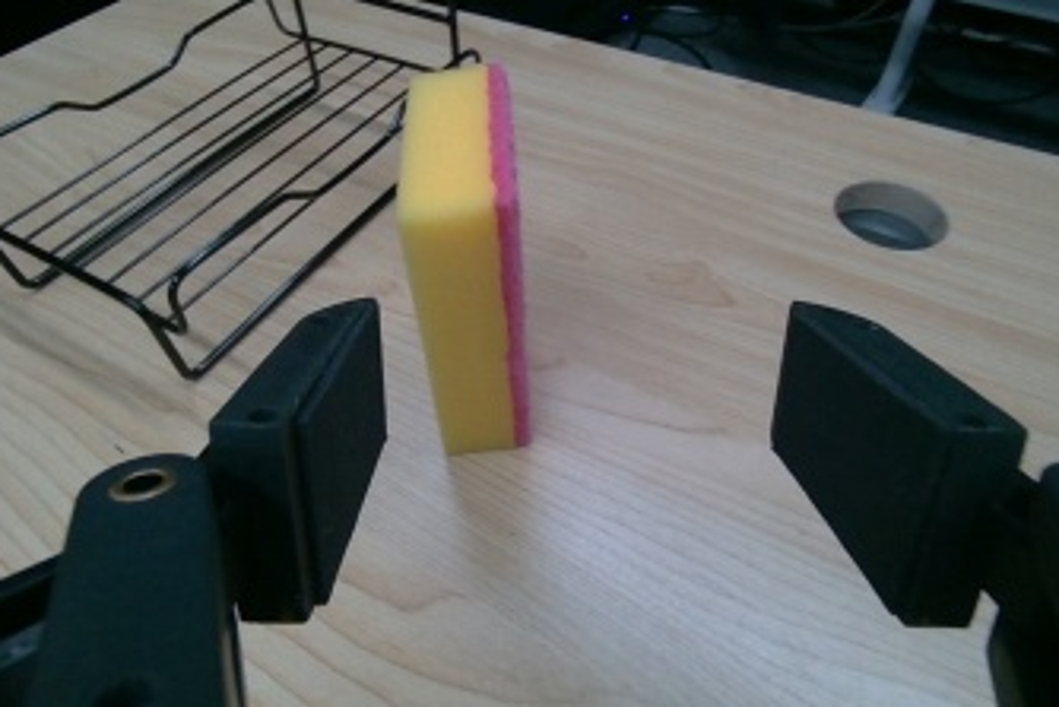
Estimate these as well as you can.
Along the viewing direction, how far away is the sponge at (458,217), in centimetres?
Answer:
Estimated at 16.4 centimetres.
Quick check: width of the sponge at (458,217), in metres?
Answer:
0.029 metres or so.
